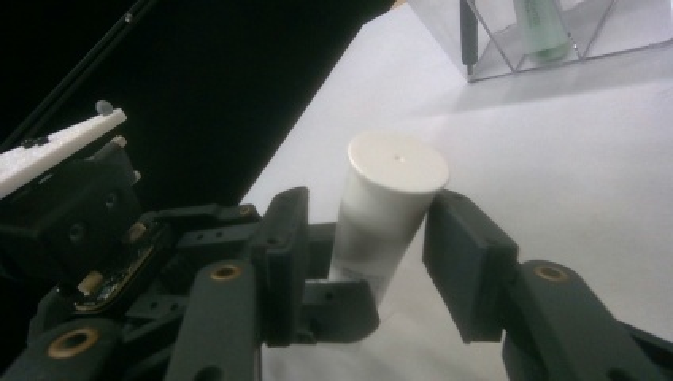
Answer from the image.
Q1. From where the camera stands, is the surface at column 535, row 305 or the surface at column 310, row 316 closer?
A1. surface at column 535, row 305

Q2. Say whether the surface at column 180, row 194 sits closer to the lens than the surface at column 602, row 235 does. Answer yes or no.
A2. no

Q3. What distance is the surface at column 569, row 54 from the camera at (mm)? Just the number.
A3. 201

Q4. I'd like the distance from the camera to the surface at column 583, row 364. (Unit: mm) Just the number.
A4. 48

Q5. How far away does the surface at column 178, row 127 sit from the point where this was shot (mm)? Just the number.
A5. 1069

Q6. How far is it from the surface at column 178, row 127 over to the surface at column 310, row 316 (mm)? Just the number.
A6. 1099

